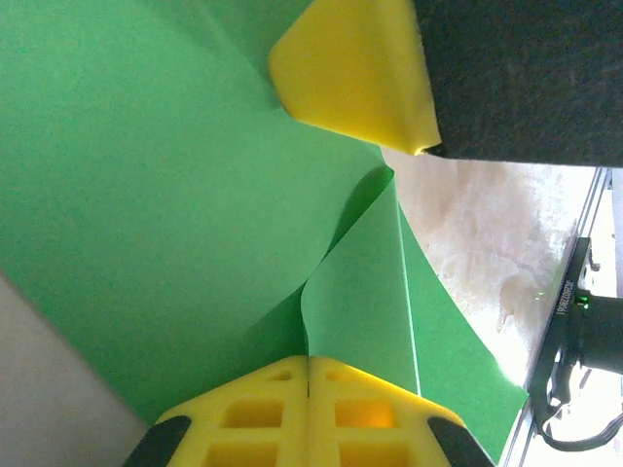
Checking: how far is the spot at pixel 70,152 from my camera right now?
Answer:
6.2 centimetres
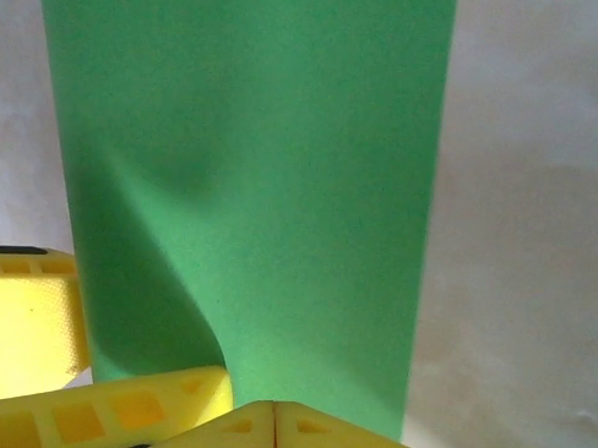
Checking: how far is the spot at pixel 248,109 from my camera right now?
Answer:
10.0 centimetres
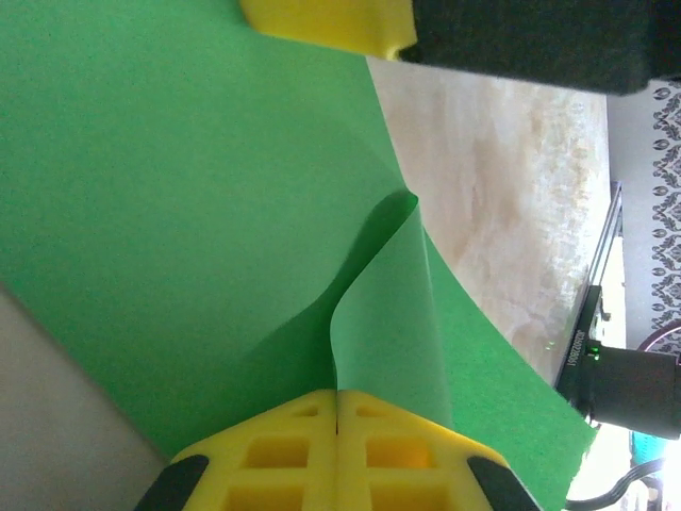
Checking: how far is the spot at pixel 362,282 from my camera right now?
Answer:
10.9 centimetres
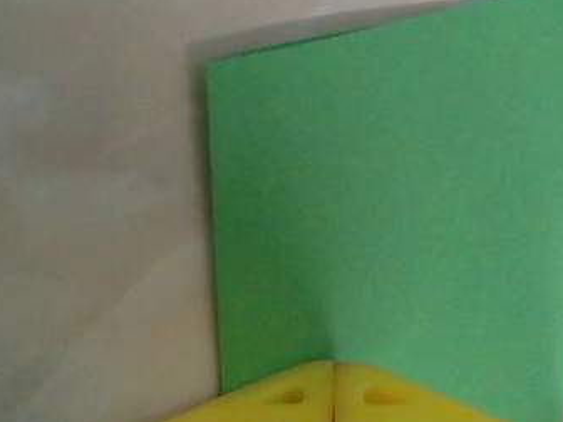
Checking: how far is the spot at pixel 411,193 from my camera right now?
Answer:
9.3 centimetres
